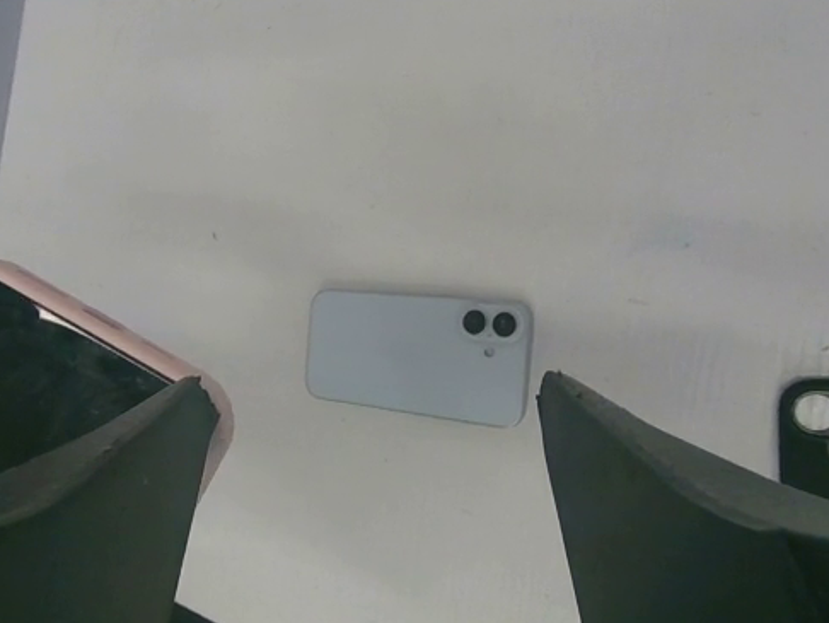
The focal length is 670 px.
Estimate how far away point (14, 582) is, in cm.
7.1
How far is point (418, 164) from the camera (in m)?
0.406
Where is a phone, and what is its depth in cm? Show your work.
Position in the image: (449, 357)
Edges: (414, 412), (424, 296)
Size in the image = √((424 − 414)² + (412 − 296)²) = 116 px
Physical size ≈ 6.9 cm
Depth = focal length × physical size ÷ size in the image = 670 × 6.9 ÷ 116 = 39.9 cm
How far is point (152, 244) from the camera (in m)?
0.516
